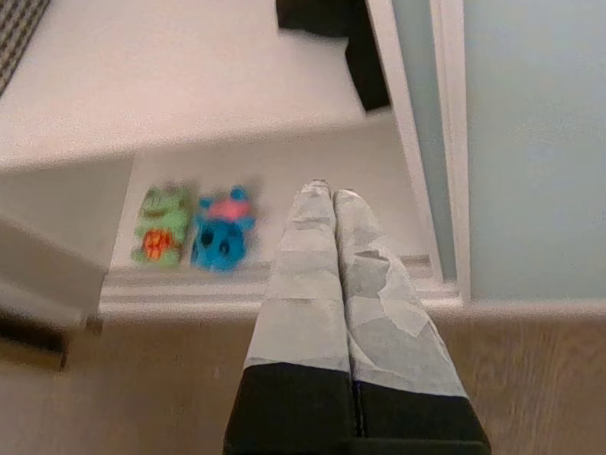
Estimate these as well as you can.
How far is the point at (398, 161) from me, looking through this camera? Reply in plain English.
The point at (398, 161) sits 104.8 centimetres from the camera.
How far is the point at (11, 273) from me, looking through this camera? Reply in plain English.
The point at (11, 273) sits 91.1 centimetres from the camera.
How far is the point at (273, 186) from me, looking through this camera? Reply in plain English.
The point at (273, 186) sits 112.0 centimetres from the camera.
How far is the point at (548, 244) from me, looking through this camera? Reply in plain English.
The point at (548, 244) sits 66.1 centimetres from the camera.
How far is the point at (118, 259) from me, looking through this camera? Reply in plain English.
The point at (118, 259) sits 116.2 centimetres from the camera.
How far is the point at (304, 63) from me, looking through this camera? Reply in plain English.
The point at (304, 63) sits 63.0 centimetres from the camera.
